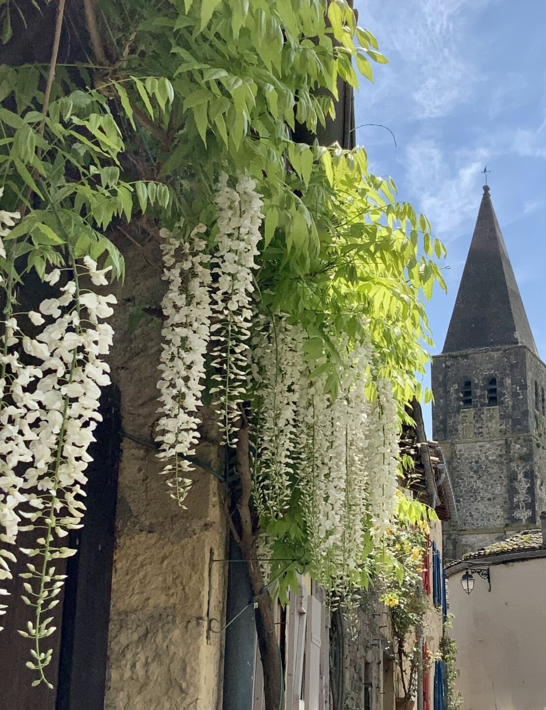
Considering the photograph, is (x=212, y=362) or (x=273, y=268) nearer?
(x=212, y=362)

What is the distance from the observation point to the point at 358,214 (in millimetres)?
3053

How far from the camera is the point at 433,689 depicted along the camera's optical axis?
14.8m

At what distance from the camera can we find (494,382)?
40875 millimetres

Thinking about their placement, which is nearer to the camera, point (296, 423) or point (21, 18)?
point (21, 18)

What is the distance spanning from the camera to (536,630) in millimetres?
21547

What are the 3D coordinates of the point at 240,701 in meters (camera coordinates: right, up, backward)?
(-0.12, -1.24, -3.01)

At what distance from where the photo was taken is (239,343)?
2664 mm

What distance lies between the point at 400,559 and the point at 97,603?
5.85m

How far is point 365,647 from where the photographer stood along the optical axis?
8.38 m

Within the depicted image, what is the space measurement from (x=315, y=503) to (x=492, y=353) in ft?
130

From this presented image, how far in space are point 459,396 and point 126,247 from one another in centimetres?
3927

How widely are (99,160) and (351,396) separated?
1.27 metres

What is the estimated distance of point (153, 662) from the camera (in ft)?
9.34

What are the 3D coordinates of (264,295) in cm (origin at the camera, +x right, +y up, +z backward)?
(-3, 21, -301)

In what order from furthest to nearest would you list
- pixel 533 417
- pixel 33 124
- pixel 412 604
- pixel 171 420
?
pixel 533 417
pixel 412 604
pixel 171 420
pixel 33 124

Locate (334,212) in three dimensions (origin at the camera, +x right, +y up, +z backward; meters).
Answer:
(0.22, 0.51, -3.03)

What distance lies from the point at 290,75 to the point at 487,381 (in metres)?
40.1

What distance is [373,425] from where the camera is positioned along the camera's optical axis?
3.64 meters

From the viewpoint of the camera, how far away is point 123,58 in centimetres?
220

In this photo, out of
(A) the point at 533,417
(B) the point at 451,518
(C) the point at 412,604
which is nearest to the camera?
(C) the point at 412,604

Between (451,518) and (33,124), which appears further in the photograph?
(451,518)

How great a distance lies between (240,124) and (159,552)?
1.61 meters
